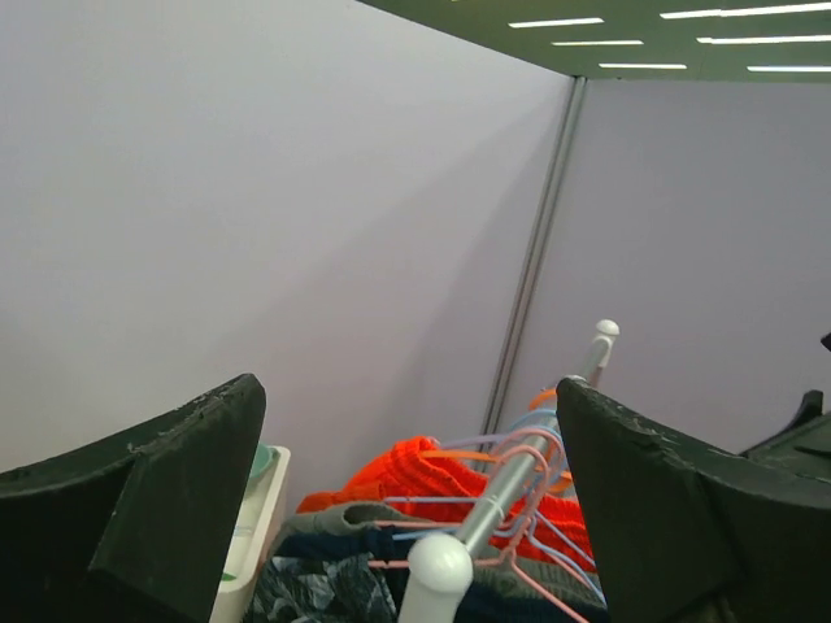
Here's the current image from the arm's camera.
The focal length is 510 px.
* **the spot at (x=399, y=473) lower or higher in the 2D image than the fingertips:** lower
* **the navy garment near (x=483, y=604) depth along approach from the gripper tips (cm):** 1.9
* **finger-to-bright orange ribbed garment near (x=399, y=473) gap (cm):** 39.0
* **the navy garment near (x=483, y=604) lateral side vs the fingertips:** right
